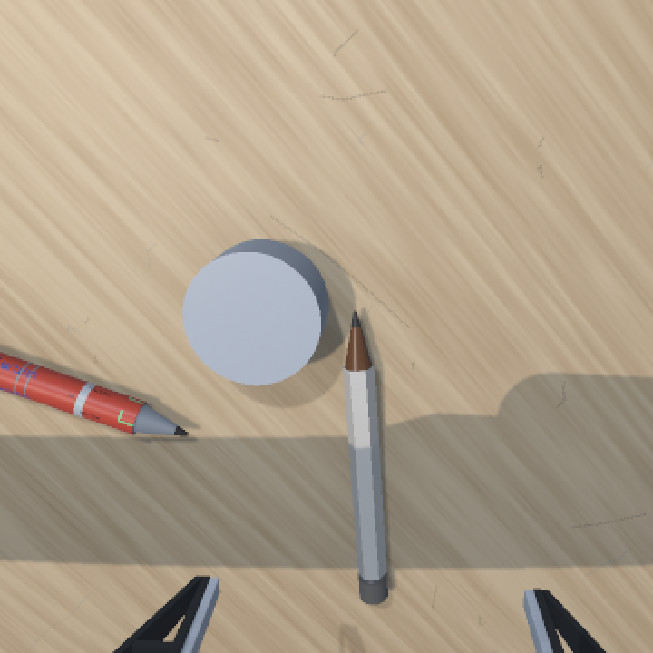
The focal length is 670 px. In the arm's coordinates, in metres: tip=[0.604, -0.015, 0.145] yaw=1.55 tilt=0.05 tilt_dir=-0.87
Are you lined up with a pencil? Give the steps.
Pencil: at (365, 467)
Going straight down, the gripper lands at: (387, 420)
Gap right in the picture ≈ -0.007 m
Gap up in the picture ≈ -0.013 m
Picture right, in the arm's axes = (cos(yaw), sin(yaw)) = (cos(1.55), sin(1.55)) = (0.021, 1.000)
Picture up, in the arm's axes = (-sin(yaw), cos(yaw)) = (-1.000, 0.021)
Move = gap right * picture right + gap up * picture up = -0.007 * (0.021, 1.000) + (-0.013) * (-1.000, 0.021) = (0.013, -0.007) m
Goal = tip + move = (0.604, -0.015) + (0.013, -0.007) = (0.617, -0.022) m
Distance to move = sqrt(0.013^2 + (-0.007)^2) = 0.015 m
Lined up (within 0.02 m)? 0.015 < 0.02, so yes
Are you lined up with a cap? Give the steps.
Cap: at (256, 312)
Going straight down, the gripper lands at: (387, 420)
Gap right in the picture ≈ -0.039 m
Gap up in the picture ≈ 0.041 m
Picture right, in the arm's axes = (cos(yaw), sin(yaw)) = (cos(1.55), sin(1.55)) = (0.021, 1.000)
Picture up, in the arm's axes = (-sin(yaw), cos(yaw)) = (-1.000, 0.021)
Move = gap right * picture right + gap up * picture up = -0.039 * (0.021, 1.000) + 0.041 * (-1.000, 0.021) = (-0.042, -0.038) m
Goal = tip + move = (0.604, -0.015) + (-0.042, -0.038) = (0.562, -0.053) m
Distance to move = sqrt((-0.042)^2 + (-0.038)^2) = 0.057 m
Lined up (within 0.02 m)? 0.057 >= 0.02, so no
